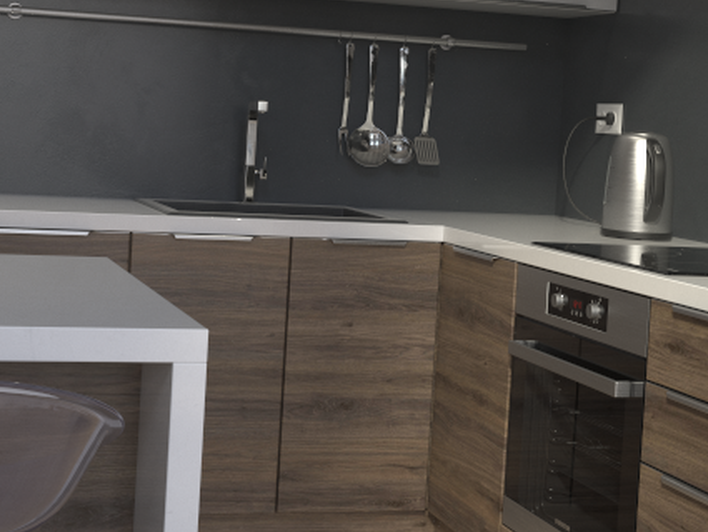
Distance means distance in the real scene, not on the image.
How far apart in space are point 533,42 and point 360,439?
4.60 feet

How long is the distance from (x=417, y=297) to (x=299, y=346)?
1.08ft

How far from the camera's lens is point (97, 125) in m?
4.06

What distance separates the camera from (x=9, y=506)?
1514 mm

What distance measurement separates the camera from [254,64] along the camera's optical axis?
13.7 ft

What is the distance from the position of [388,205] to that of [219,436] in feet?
3.35

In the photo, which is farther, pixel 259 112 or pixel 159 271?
pixel 259 112

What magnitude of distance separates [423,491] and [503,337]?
2.02 ft

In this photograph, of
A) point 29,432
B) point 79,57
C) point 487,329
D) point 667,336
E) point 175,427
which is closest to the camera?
point 29,432

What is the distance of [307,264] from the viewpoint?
367 centimetres

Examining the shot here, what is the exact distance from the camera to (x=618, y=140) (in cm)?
372

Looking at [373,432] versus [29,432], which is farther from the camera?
[373,432]

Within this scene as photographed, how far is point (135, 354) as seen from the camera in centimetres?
173

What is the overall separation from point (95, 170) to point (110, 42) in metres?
0.36

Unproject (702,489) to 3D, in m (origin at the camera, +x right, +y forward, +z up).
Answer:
(0.60, 2.61, -0.38)

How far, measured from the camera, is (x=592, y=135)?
430 centimetres

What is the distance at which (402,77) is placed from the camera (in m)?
4.28

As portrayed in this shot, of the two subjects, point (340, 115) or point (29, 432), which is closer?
point (29, 432)

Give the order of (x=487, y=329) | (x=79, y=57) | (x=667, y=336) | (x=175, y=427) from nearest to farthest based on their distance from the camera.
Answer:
1. (x=175, y=427)
2. (x=667, y=336)
3. (x=487, y=329)
4. (x=79, y=57)

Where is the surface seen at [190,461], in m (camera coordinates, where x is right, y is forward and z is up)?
(-0.19, 1.77, -0.23)

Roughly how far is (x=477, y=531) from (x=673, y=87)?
49.8 inches

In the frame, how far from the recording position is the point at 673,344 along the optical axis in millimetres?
2704

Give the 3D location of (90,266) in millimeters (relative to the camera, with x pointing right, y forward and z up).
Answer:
(-422, 2358, 0)
